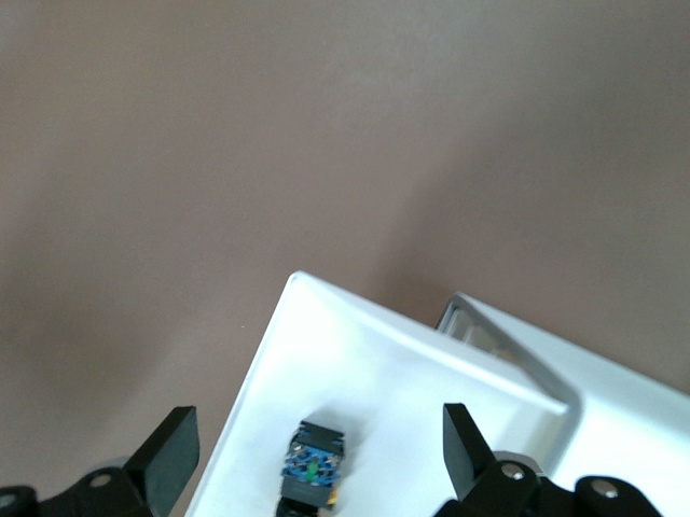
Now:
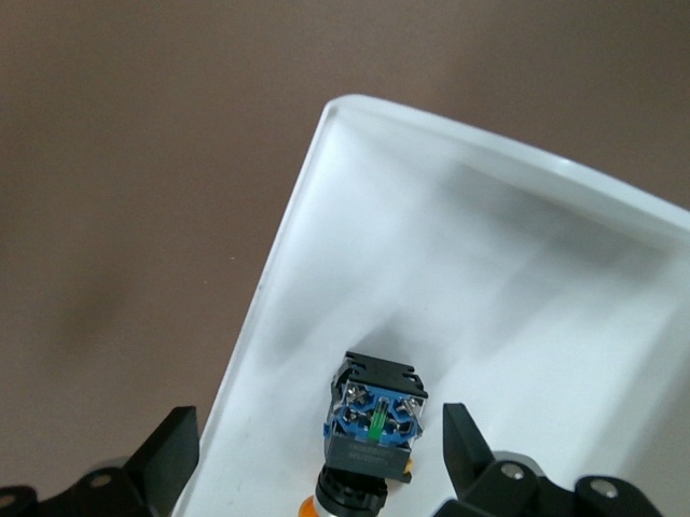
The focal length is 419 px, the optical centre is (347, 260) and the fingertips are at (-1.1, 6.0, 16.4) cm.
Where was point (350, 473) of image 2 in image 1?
[297, 501]
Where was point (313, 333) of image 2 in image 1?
[280, 407]
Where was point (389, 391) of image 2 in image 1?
[320, 450]
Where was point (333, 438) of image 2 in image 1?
[284, 478]
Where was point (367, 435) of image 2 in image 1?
[305, 477]
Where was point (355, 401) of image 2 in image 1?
[299, 455]
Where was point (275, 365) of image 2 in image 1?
[254, 426]
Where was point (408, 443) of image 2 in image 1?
[331, 484]
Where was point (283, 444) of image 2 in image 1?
[257, 479]
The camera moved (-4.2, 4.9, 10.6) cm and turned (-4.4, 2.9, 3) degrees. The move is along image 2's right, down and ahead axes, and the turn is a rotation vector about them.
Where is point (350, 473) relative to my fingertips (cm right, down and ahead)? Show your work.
In image 1: (297, 501)
Lens distortion: small
Corrected for the turn = (297, 501) rotated by (4.4, -2.9, -3) degrees = (289, 464)
Shift in x = 289 - 350 = -61 px
Pixels from centre = 289 - 347 = -58 px
Depth = (focal length × move right - pixels from centre × move ahead) / shift = (419 × (-4.2) - (-58) × 10.6) / (-61) = (-1759.8 - (-614.8)) / (-61) = -1145 / (-61) = 18.8 cm
Right of the camera = (x - centre x) × depth / focal length = (350 - 347) × 18.8 / 419 = 0.1 cm
Down from the camera = (y - centre y) × depth / focal length = (473 - 260) × 18.8 / 419 = 9.6 cm
From the fingertips = (right, down, depth) - fingertips = (0.1, 9.6, 18.8) - (-1.1, 6.0, 16.4) = (1.2, 3.6, 2.4) cm
Between the fingers? no
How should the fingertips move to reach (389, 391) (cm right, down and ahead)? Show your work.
In image 1: (320, 450)
Lens distortion: small
Corrected for the turn = (320, 450) rotated by (4.4, -2.9, -3) degrees = (309, 415)
Shift in x = 309 - 389 = -80 px
Pixels from centre = 309 - 347 = -38 px
Depth = (focal length × move right - pixels from centre × move ahead) / shift = (419 × (-4.2) - (-38) × 10.6) / (-80) = (-1759.8 - (-402.8)) / (-80) = -1357 / (-80) = 17.0 cm
Right of the camera = (x - centre x) × depth / focal length = (389 - 347) × 17.0 / 419 = 1.7 cm
Down from the camera = (y - centre y) × depth / focal length = (391 - 260) × 17.0 / 419 = 5.3 cm
From the fingertips = (right, down, depth) - fingertips = (1.7, 5.3, 17.0) - (-1.1, 6.0, 16.4) = (2.8, -0.7, 0.6) cm
Between the fingers? maybe
